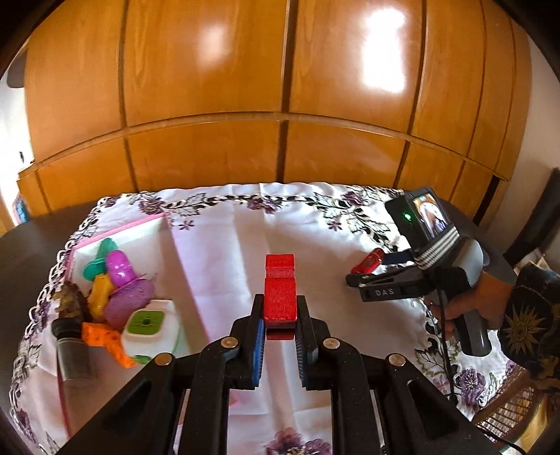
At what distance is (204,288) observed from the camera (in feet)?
0.817

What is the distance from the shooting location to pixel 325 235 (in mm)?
360

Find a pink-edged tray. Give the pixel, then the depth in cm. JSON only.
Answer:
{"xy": [154, 224], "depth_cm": 31.0}

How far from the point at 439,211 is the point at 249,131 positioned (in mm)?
416

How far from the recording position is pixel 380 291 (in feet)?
0.676

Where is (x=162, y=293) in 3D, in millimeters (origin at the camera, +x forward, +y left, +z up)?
(232, 141, -59)

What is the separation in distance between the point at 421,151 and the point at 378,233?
42.6 centimetres

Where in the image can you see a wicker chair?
(511, 417)

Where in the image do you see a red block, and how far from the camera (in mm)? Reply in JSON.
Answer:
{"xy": [280, 287], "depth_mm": 103}

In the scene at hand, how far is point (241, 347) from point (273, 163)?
0.494 m

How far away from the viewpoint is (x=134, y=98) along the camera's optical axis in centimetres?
31.3

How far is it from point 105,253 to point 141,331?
0.157m

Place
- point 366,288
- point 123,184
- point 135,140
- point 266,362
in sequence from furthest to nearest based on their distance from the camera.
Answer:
point 123,184
point 135,140
point 366,288
point 266,362

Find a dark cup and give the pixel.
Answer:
[70, 350]

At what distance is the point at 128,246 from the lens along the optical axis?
285mm

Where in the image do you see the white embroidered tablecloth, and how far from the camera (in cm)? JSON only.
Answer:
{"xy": [224, 252], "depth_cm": 30.2}

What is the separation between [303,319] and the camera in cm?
9.2

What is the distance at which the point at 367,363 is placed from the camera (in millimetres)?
67

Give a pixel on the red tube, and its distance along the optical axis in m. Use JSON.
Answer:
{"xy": [369, 261], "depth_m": 0.289}

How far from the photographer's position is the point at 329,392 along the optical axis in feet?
0.546

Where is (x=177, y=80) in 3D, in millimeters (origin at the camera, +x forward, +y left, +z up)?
(320, 215, 349)

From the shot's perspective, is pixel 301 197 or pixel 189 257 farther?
pixel 301 197

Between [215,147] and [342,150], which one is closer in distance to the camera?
[215,147]
